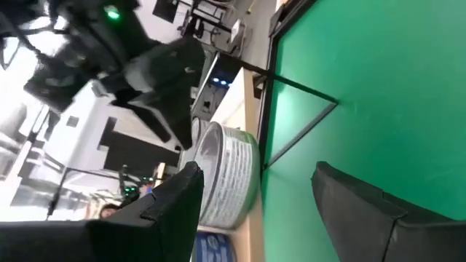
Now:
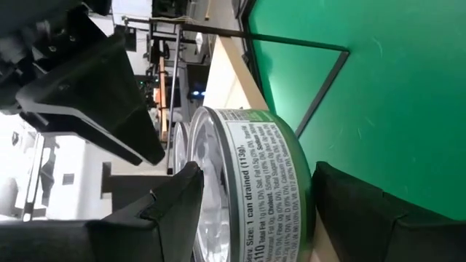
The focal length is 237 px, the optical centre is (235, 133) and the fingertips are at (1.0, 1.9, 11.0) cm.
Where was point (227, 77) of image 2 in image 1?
[239, 99]
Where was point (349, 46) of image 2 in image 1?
[339, 99]
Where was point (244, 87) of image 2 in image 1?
[246, 113]
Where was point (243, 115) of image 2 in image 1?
[236, 134]
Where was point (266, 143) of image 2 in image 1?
[241, 154]
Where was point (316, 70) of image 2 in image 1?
[311, 108]
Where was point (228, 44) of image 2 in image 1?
[248, 75]
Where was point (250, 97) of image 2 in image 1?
[247, 122]
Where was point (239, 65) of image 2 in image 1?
[250, 93]
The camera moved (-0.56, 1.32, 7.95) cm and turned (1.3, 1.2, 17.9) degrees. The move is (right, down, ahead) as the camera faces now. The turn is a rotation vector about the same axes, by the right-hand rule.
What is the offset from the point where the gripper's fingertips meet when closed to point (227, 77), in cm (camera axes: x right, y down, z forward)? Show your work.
Same point in image 1: (239, 99)
Lens distortion: small
With the camera's turn undone = (239, 99) rotated by (-1.3, -1.2, -17.9) degrees = (224, 106)
Shift in y = 106 - 77 = 29 px
Pixels from centre = 106 - 133 = -27 px
Depth = (focal length * move down - pixels from centre * move ahead) / shift = (237 * 1.32 - (-27) * 7.95) / 29 = (312.84 - (-214.65)) / 29 = 527.49 / 29 = 18.2 cm
Right of the camera = (x - centre x) * depth / focal length = (227 - 235) * 18.2 / 237 = -0.6 cm
Down from the camera = (y - centre y) * depth / focal length = (77 - 133) * 18.2 / 237 = -4.3 cm
Offset = (right, down, depth) - fingertips = (-0.6, -4.3, 18.2) - (1.0, 1.9, 11.0) = (-1.6, -6.2, 7.2) cm
Would the fingertips close on that exact spot? no
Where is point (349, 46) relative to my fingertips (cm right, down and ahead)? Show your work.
Same point in image 1: (339, 99)
Lens distortion: small
With the camera's turn undone = (339, 99) rotated by (-1.3, -1.2, -17.9) degrees = (318, 76)
Shift in x = 318 - 349 = -31 px
Pixels from centre = 318 - 235 = 83 px
Depth = (focal length * move right - pixels from centre * move ahead) / shift = (237 * (-0.56) - 83 * 7.95) / (-31) = (-132.72 - 659.85) / (-31) = -792.57 / (-31) = 25.6 cm
Right of the camera ~ 12.5 cm
Down from the camera ~ -9.5 cm
Offset = (right, down, depth) - fingertips = (12.5, -9.5, 25.6) - (1.0, 1.9, 11.0) = (11.5, -11.4, 14.6) cm
Would the fingertips close on that exact spot? no
